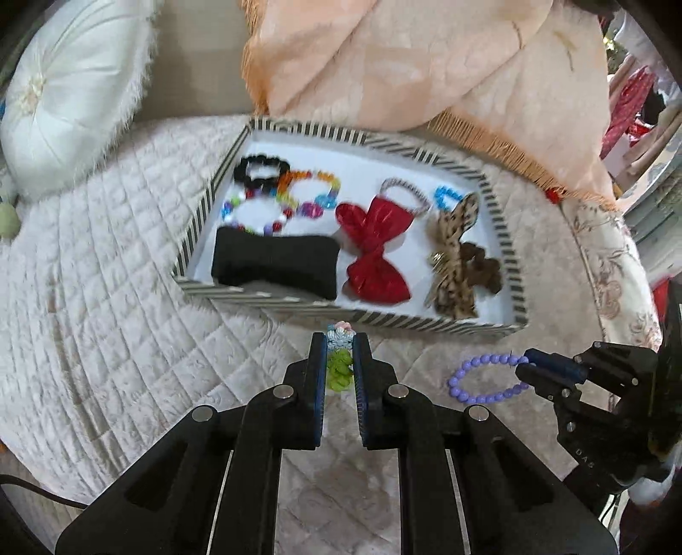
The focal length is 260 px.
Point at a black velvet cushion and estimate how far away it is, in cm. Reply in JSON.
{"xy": [301, 263], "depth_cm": 20.7}
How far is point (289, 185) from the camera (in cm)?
27.3
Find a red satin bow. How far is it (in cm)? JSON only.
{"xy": [375, 280], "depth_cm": 22.8}
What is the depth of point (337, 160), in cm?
30.9
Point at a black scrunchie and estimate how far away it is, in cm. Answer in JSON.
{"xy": [266, 184], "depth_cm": 25.3}
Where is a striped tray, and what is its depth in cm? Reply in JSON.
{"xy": [503, 315], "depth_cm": 25.1}
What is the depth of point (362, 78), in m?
0.299
